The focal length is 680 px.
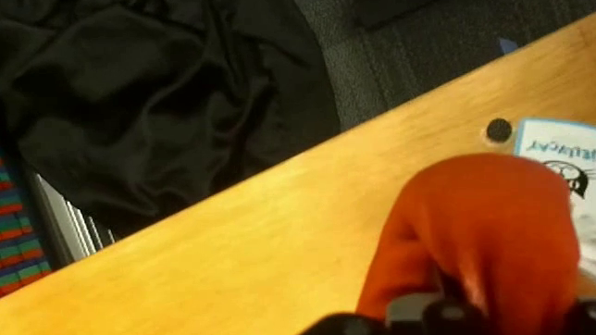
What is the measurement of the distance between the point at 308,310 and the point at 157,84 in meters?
0.990

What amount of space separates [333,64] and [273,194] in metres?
0.912

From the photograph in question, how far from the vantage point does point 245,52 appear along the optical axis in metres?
1.176

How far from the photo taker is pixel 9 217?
3.794 feet

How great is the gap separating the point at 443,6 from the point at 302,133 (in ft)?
1.036

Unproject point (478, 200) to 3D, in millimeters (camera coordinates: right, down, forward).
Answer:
(41, 7, 149)

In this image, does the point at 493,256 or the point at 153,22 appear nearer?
the point at 493,256

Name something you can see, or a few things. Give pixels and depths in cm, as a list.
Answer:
- red plush toy (484, 226): 14.4 cm

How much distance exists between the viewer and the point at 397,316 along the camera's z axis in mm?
133

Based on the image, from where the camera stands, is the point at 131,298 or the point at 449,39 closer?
the point at 131,298

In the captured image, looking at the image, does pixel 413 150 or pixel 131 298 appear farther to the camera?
pixel 131 298

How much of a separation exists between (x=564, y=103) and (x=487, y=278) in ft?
0.387

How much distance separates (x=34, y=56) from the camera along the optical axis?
122.5 cm

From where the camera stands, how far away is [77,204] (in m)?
1.287

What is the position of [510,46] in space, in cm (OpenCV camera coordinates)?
(33.8, -19.3, 106.0)

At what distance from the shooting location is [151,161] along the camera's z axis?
1.237 m

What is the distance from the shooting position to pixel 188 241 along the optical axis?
287 mm

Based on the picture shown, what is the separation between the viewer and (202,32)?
1.176 meters
